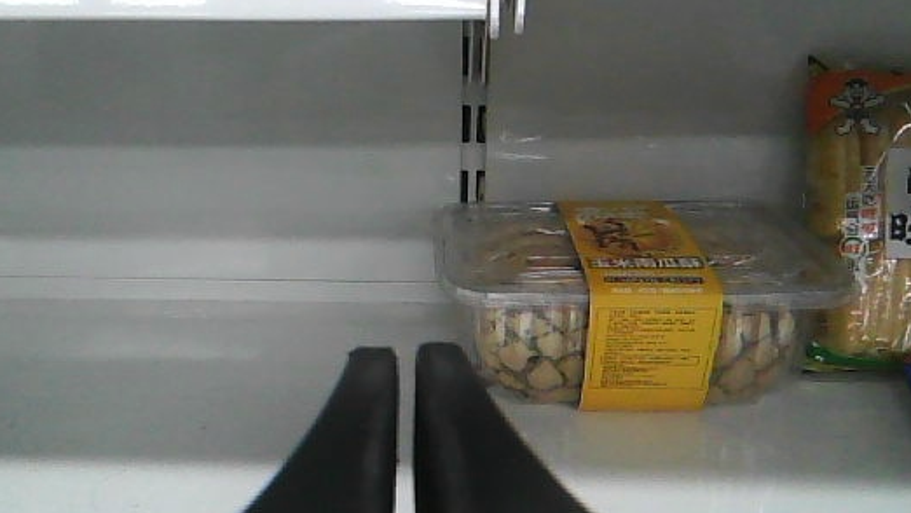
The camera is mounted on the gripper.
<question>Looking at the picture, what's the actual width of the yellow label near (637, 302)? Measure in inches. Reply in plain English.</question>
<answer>The physical width of the yellow label near (637, 302) comes out to 2.9 inches.</answer>
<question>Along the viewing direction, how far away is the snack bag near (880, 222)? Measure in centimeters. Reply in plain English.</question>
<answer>Measured from the camera, the snack bag near (880, 222) is 55.4 centimeters away.</answer>
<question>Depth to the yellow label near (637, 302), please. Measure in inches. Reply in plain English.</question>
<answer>Relative to the camera, the yellow label near (637, 302) sits at a depth of 19.0 inches.</answer>
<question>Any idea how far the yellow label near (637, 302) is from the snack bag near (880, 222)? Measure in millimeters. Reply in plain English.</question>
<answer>Between the yellow label near (637, 302) and the snack bag near (880, 222), the distance is 190 millimeters.</answer>
